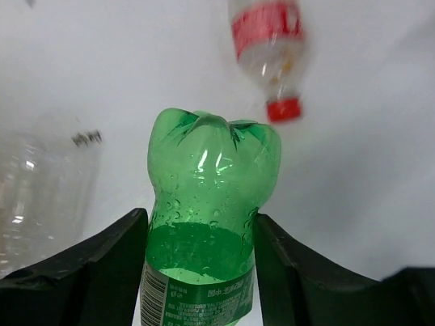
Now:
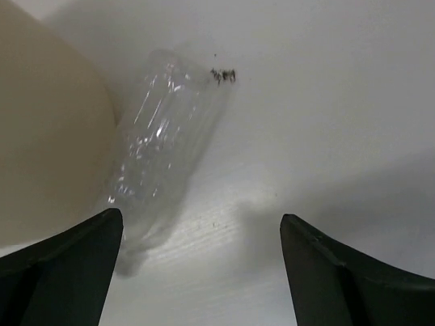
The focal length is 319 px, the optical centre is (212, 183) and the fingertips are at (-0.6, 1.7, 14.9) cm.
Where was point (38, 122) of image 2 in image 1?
out of view
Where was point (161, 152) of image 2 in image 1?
[42, 225]
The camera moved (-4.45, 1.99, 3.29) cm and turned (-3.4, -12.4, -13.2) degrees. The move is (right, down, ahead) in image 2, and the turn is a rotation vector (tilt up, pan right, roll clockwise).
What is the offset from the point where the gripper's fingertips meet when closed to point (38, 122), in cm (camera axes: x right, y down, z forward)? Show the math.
Same point in image 1: out of view, so can't triangulate
Estimated depth ≈ 20.9 cm
Right of the camera ≈ -11.6 cm
Down from the camera ≈ -4.0 cm
Offset = (right, down, depth) - fingertips = (-11.6, -4.0, 20.9) - (-0.6, 1.7, 14.9) = (-11.0, -5.7, 6.0) cm
Would closing now pinch that exact spot? no
